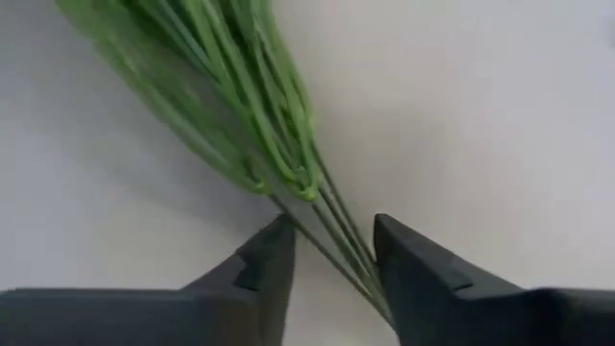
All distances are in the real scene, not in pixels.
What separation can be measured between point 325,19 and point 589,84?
9.5 cm

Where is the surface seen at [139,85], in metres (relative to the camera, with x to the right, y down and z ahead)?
(-0.043, -0.023, 0.079)

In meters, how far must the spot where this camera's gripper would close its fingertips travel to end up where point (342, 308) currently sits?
0.03

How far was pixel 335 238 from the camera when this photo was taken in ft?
0.33

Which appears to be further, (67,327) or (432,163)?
(432,163)

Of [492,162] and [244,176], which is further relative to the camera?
[492,162]

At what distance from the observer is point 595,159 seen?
0.380 ft

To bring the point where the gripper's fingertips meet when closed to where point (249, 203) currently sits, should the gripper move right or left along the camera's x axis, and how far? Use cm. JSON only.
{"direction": "left", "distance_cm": 2.8}

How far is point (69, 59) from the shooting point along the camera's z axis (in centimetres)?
7.6

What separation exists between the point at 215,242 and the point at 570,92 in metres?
0.13

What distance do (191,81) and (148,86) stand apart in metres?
0.01

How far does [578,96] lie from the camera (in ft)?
0.35

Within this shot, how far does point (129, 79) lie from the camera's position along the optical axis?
3.07 inches

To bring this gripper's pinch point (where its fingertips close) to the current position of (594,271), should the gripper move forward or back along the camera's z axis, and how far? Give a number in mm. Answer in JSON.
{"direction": "forward", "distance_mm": 27}

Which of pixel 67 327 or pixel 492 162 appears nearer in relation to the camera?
pixel 67 327

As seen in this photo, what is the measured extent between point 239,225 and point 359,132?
0.05 metres

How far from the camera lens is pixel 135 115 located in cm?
8.2

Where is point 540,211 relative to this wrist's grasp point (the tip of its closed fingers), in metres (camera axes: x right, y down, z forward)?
(0.080, -0.005, 0.010)

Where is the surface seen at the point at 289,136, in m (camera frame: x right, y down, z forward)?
(-0.005, -0.011, 0.085)

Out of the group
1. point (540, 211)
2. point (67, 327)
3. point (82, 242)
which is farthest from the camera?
point (540, 211)

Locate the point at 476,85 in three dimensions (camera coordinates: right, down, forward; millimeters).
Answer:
(52, -28, 97)

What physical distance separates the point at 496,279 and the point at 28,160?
4.57 inches

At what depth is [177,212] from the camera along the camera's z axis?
9.1cm

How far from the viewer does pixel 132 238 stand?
92 millimetres

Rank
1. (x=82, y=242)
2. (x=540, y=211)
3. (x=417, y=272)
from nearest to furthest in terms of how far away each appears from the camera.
(x=417, y=272) → (x=82, y=242) → (x=540, y=211)

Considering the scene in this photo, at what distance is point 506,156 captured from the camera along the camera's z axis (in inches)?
4.25

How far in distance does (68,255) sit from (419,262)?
10.5 centimetres
